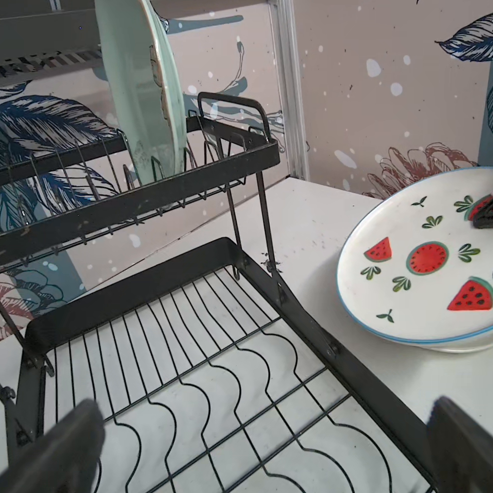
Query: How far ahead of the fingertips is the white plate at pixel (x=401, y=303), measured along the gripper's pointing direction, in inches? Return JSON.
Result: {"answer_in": 7.3}
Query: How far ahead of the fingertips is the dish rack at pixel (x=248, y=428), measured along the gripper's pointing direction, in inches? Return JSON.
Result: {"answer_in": 5.8}
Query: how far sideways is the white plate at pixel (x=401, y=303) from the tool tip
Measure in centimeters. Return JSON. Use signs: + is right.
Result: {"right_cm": 13.3}
